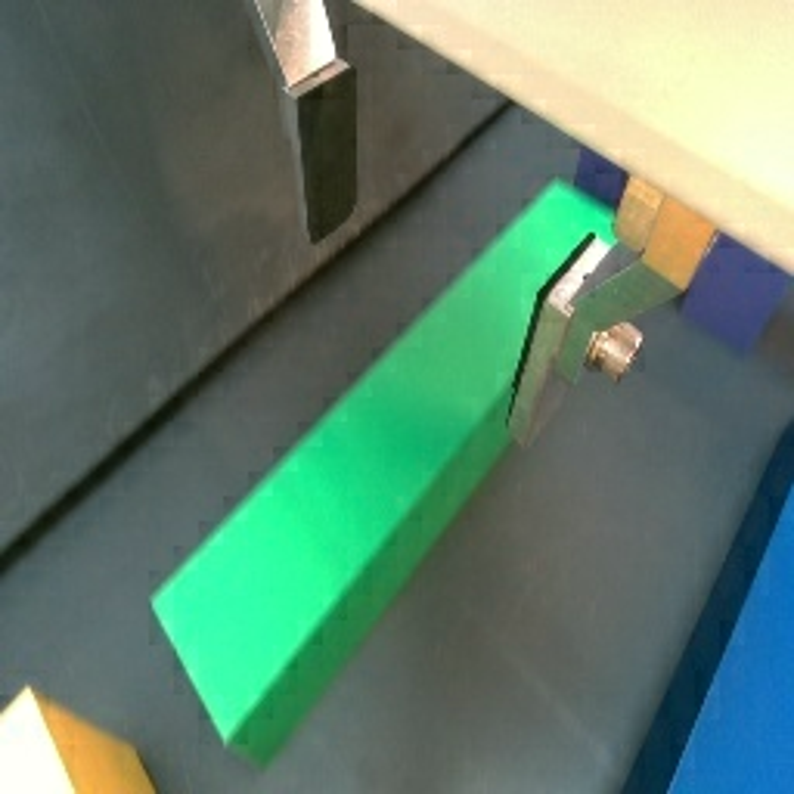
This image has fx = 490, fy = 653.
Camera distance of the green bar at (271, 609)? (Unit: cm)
12.9 centimeters
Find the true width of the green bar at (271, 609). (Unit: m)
0.052 meters
